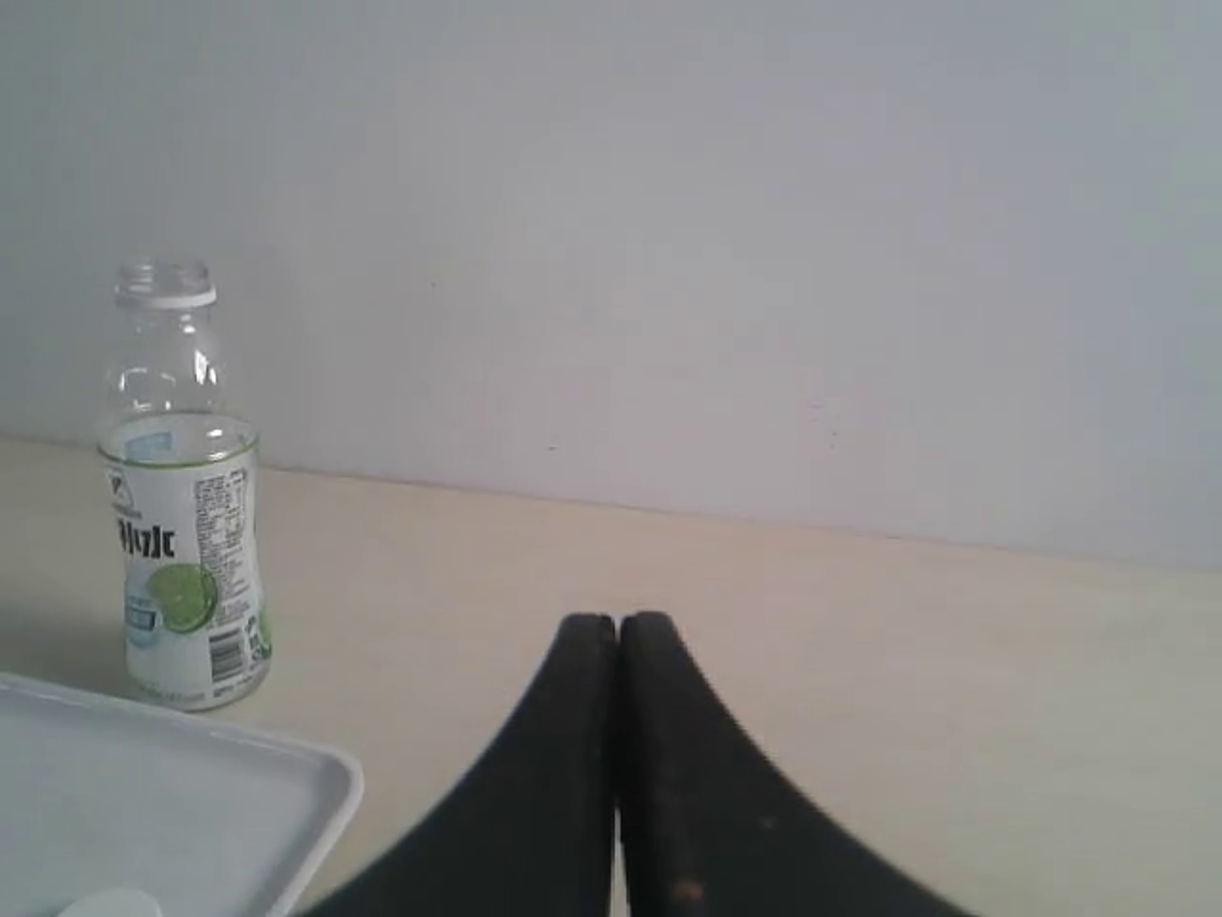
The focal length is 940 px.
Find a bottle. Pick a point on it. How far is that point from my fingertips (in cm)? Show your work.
Where the fingertips would meet: at (620, 685), depth ~ 12.0 cm
Bottle: at (182, 497), depth ~ 43.6 cm
Forward = object depth - fingertip depth = 43.6 - 12.0 = 31.6 cm
Right of the fingertips ~ -19.7 cm
Down from the fingertips ~ 0.2 cm
Total distance = sqrt(forward**2 + right**2 + down**2) = sqrt(31.6**2 + (-19.7)**2 + 0.2**2) = 37.2 cm
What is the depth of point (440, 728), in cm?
48.0
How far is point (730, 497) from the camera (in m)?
0.718
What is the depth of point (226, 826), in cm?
40.7
